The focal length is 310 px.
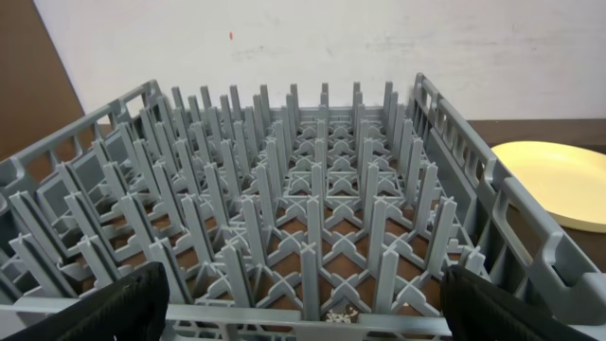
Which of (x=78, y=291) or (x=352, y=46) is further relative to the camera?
(x=352, y=46)

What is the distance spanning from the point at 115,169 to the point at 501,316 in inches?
15.49

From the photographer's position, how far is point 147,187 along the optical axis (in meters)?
0.408

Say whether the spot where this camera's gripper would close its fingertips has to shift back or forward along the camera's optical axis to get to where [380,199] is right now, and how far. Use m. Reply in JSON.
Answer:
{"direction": "forward", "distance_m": 0.145}

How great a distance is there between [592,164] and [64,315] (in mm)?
557

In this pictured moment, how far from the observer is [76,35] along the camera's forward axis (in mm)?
562

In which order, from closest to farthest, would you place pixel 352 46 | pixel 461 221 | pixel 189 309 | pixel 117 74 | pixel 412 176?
pixel 189 309 → pixel 461 221 → pixel 412 176 → pixel 352 46 → pixel 117 74

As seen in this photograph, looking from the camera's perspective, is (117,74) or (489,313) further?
(117,74)

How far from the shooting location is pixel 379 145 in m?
0.478

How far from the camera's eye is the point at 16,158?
0.322 meters

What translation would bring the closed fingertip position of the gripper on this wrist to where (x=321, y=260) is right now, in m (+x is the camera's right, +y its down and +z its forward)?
(0.016, 0.052, 0.198)

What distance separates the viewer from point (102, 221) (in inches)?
14.41

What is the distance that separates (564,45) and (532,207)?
46.4 cm

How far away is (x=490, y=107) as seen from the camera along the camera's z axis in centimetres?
56.7

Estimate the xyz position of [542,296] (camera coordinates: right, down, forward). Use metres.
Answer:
(0.153, 0.081, 0.197)

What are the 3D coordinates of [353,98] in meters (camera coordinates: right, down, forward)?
(0.087, -0.132, 0.557)

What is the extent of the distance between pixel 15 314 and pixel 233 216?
21.1 cm

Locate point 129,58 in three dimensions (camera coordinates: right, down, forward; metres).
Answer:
(-0.332, -0.212, 0.574)

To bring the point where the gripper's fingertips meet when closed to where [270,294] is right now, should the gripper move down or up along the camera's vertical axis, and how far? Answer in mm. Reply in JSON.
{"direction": "down", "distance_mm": 69}

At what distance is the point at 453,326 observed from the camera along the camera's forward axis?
0.089 m

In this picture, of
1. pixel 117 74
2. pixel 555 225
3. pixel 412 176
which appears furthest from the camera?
pixel 117 74

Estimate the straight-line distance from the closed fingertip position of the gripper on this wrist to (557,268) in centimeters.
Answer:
18.8

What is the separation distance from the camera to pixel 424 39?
518 millimetres

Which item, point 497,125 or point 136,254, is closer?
point 136,254

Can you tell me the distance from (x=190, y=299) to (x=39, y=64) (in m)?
0.573

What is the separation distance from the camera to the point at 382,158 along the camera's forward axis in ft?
1.442

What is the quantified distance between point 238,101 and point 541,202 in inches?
18.64
